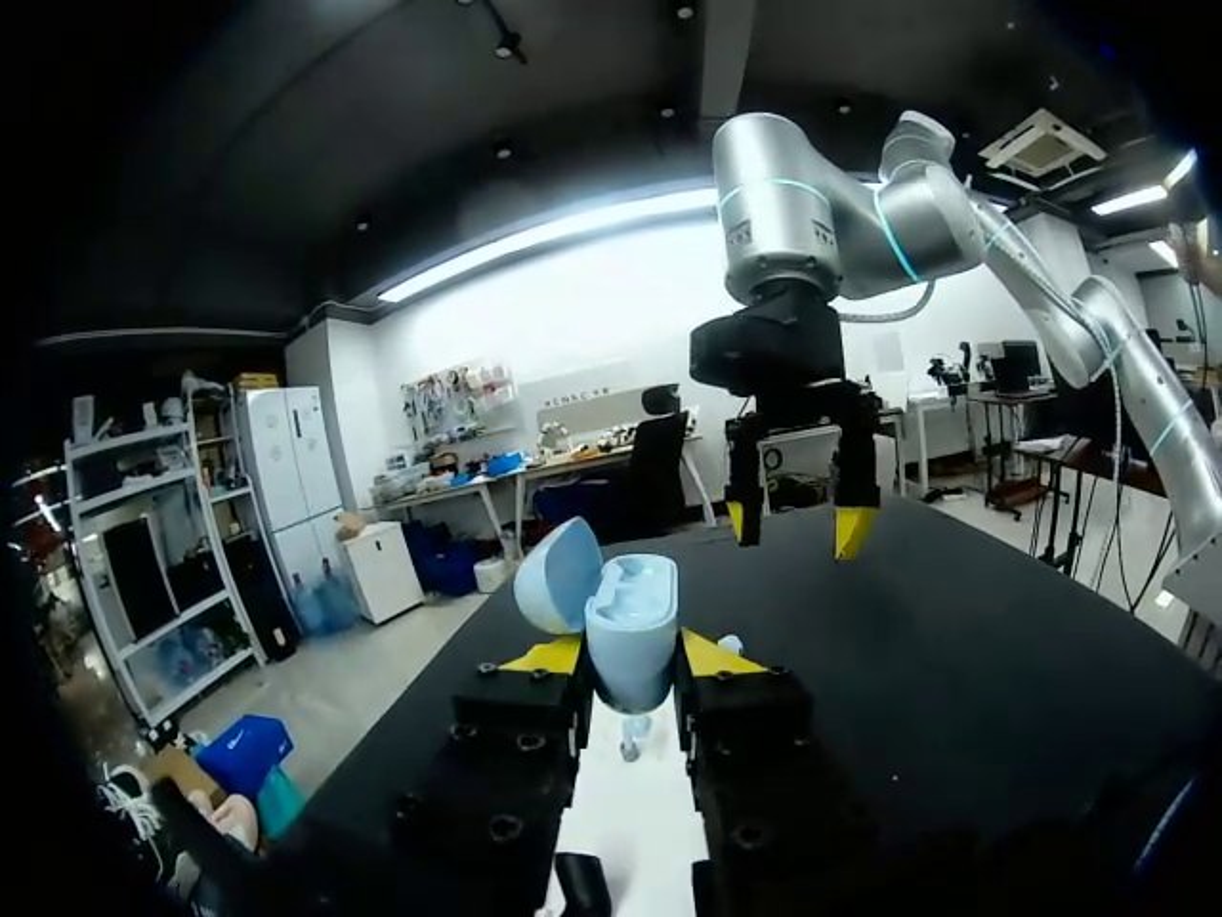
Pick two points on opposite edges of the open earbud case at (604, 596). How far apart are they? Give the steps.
Physical size: about 4.6 cm
Edges: (546, 538), (669, 661)
Size in pixels = sqrt((669 - 546)^2 + (661 - 538)^2) = 174 px
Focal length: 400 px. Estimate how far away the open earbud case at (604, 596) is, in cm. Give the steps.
Distance from the camera = focal length * physical size / size in pixels = 400 * 4.6 / 174 = 10.6 cm
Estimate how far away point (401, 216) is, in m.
2.44
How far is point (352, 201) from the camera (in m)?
2.08
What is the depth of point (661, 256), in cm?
286.4
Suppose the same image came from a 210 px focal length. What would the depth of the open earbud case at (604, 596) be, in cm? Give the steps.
Distance from the camera = focal length * physical size / size in pixels = 210 * 4.6 / 174 = 5.6 cm
